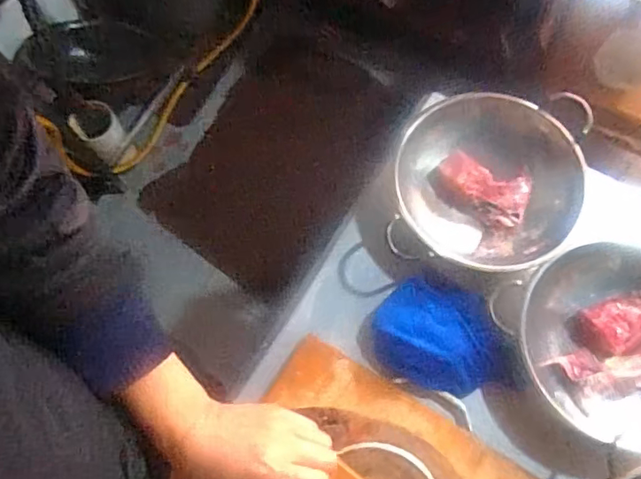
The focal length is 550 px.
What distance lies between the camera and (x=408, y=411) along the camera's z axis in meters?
0.622

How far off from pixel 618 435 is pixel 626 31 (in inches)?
34.19

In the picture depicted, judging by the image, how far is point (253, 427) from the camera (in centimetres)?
47.1

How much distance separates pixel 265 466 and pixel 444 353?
10.77 inches

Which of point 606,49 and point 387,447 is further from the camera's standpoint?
point 606,49

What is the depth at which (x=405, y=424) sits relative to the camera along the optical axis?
2.017 feet

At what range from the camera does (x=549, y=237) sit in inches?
24.41

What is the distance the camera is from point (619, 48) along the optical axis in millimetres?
1119

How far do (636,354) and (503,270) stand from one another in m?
0.180

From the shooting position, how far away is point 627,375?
604 mm

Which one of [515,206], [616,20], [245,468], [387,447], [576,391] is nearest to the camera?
[245,468]

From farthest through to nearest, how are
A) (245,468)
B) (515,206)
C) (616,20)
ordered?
(616,20) > (515,206) > (245,468)

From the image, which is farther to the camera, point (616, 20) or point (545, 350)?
point (616, 20)

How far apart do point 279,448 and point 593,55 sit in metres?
1.077

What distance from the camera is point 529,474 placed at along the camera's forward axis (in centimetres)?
58.3

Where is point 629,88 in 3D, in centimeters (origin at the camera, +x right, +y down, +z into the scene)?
(68.9, -33.7, 118.8)

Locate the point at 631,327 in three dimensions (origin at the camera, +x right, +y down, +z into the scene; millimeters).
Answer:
(366, 104, 618)

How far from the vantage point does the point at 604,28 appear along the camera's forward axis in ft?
3.582

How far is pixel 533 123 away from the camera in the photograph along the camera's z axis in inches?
26.82

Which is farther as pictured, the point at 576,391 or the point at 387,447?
the point at 576,391

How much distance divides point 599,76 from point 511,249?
0.753 m

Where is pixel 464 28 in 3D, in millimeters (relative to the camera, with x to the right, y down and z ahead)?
(159, -232, 599)

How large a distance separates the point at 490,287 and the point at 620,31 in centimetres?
77.4
